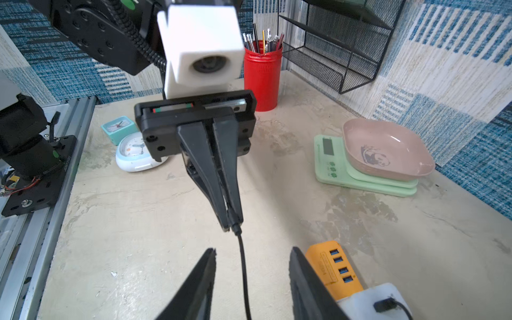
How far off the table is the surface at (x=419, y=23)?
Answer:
21.7 centimeters
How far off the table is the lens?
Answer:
29.1 centimeters
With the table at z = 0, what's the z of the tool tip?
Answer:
18.8 centimeters
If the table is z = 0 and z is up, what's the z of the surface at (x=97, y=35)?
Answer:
24.8 centimeters
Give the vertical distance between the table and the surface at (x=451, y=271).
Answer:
0.0 centimeters
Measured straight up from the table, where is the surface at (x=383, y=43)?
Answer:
16.9 centimeters
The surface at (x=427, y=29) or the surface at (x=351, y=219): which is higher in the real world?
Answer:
the surface at (x=427, y=29)
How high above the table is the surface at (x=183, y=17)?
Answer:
27.6 centimeters
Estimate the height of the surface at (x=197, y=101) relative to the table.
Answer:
21.2 centimeters
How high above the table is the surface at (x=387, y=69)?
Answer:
12.2 centimeters
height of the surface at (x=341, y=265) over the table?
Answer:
3.0 centimeters
